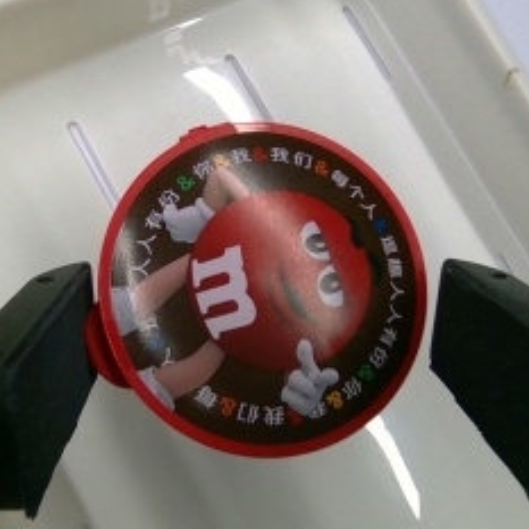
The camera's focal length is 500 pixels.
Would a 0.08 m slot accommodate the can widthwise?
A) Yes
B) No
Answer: A) Yes
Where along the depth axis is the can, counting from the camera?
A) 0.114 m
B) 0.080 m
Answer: B) 0.080 m
